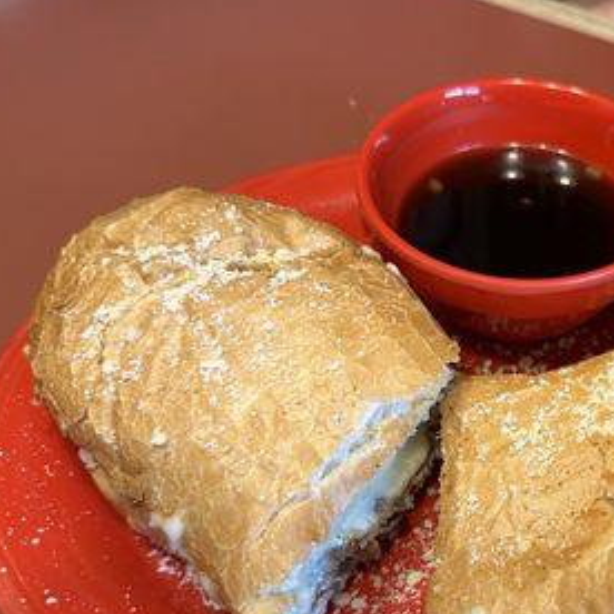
Edge to edge, how wide is the sandwich half near (243, 394)?
[A] 18.6 cm
[B] 9.8 cm
[B] 9.8 cm
Please report the distance between the lens and the red ceramic bowl.
[A] 45.7 cm
[B] 208.6 cm
[C] 97.6 cm
[D] 21.4 cm
[A] 45.7 cm
What distance separates the bowl rim near (519, 283) from the red ceramic bowl near (526, 127)?
[A] 3.4 cm
[B] 7.2 cm
[C] 15.3 cm
[B] 7.2 cm
Estimate the camera's range to the bowl rim.
[A] 76.3 cm
[B] 21.3 cm
[C] 40.3 cm
[D] 11.2 cm
[C] 40.3 cm
